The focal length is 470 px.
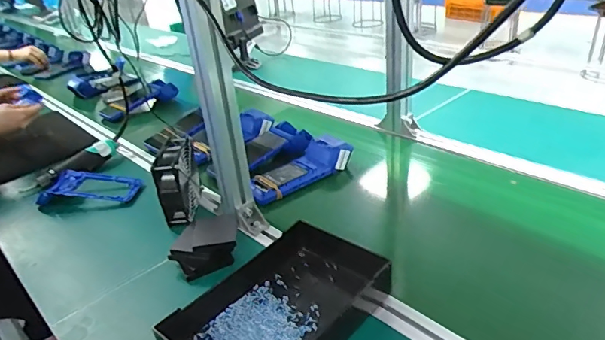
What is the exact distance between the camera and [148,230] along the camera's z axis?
3.026 ft

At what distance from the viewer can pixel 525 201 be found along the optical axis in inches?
43.65

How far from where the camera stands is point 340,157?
91.5 cm

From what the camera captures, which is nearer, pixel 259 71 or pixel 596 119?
pixel 596 119

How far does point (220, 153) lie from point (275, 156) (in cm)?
21.2

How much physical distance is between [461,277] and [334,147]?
52.8 centimetres

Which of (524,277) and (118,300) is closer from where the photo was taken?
(118,300)

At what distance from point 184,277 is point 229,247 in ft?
0.252

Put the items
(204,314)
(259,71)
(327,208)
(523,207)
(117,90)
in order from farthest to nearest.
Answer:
(259,71)
(117,90)
(523,207)
(327,208)
(204,314)

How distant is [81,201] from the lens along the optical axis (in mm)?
869

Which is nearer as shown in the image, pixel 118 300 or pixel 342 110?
pixel 118 300

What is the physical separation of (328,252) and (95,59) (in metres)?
1.678

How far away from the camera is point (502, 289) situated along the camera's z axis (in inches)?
45.62

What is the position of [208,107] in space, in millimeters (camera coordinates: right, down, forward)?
(-140, -94, 704)

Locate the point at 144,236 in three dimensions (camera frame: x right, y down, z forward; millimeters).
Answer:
(-311, 131, 927)

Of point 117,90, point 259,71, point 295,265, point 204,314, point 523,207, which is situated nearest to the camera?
point 204,314

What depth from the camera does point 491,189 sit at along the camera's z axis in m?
1.115

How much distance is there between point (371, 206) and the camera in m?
1.068

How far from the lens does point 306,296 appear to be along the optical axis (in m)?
0.611

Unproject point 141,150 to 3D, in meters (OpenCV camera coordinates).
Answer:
(-0.395, -0.047, 1.149)

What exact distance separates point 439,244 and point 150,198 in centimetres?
70.2

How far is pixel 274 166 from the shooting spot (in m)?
0.951

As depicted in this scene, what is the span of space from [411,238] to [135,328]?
2.448 ft
